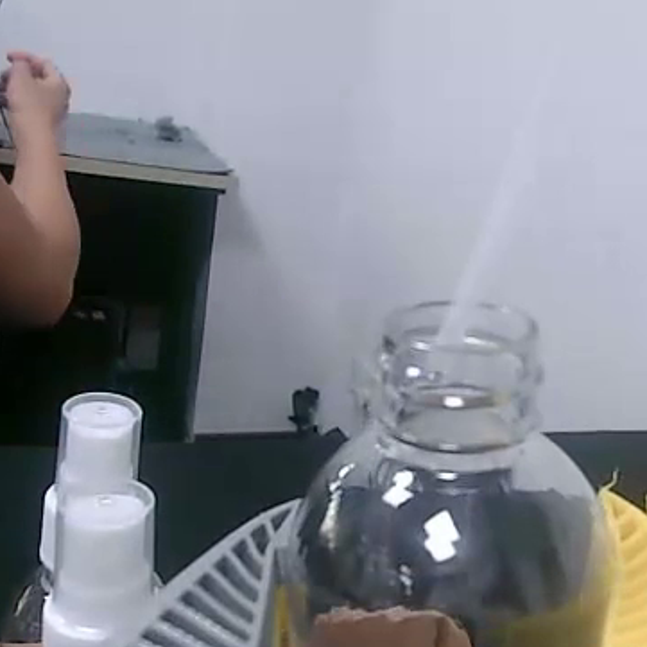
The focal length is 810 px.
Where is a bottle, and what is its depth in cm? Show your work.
Pixel: (450, 542)
Edge pixels: (282, 559), (612, 559)
Span in pixels = 612 - 282 = 330 px
True span ≈ 4.5 cm
Depth = focal length * true span / span in pixels = 810 * 4.5 / 330 = 11.0 cm
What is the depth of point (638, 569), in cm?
11.1
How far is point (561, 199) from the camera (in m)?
1.158
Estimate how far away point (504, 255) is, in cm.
128.5
